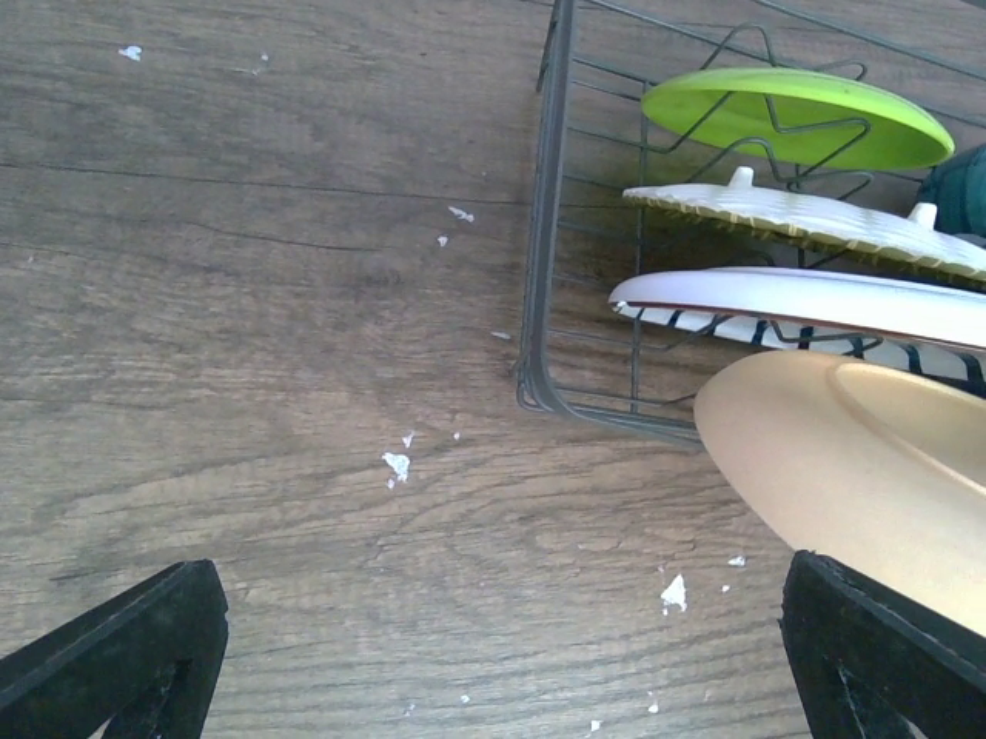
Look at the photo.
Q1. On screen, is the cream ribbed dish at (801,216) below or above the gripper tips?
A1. In the shot, the cream ribbed dish at (801,216) is above the gripper tips.

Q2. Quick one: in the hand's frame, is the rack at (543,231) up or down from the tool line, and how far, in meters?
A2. The up/down offset of the rack at (543,231) from the tool axis, in the gripper frame, is 0.025 meters up.

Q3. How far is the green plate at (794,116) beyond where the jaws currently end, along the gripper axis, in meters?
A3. About 0.249 meters.

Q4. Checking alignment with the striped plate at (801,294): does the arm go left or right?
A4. Going by the photo, right.

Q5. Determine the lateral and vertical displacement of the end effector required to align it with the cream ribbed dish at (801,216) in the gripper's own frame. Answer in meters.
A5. It's 0.107 meters to the right and 0.033 meters up in the gripper's frame.

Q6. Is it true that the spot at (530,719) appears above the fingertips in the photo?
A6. No.

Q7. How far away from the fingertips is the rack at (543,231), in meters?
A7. The gap is 0.157 meters.

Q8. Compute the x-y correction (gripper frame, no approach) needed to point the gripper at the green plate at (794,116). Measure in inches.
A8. In the gripper's own frame, pointing the fingers straight at the green plate at (794,116) calls for a shift of 5.7 inches to the right and 2.5 inches up.

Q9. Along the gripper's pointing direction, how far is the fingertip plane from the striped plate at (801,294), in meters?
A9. Approximately 0.101 meters.

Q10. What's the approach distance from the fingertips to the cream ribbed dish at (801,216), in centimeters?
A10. Close to 14.5 centimeters.

